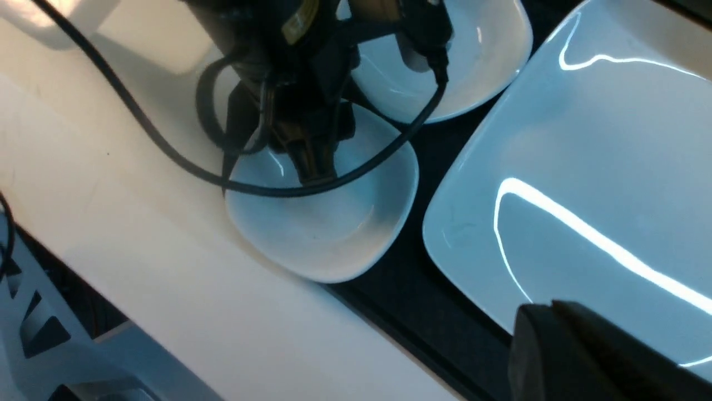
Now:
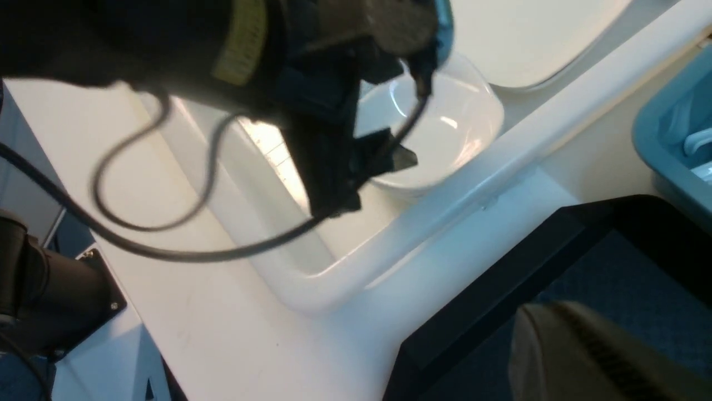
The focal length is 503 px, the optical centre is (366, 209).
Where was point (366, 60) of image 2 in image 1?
moved
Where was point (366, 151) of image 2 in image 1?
moved
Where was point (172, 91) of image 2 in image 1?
moved
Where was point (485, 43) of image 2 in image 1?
out of view
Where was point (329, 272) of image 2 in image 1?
out of view
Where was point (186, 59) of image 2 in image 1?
moved
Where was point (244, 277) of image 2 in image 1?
[58, 99]
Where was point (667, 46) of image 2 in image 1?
out of view
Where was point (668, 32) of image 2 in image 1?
out of view
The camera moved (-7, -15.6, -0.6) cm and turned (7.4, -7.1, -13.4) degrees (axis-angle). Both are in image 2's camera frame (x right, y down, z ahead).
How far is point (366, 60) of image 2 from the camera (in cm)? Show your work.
Match in image 1: it moved, so can't triangulate
Estimated depth ≈ 26.1 cm
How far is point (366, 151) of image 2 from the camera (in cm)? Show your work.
Match in image 1: it moved, so can't triangulate
Estimated depth ≈ 29.1 cm
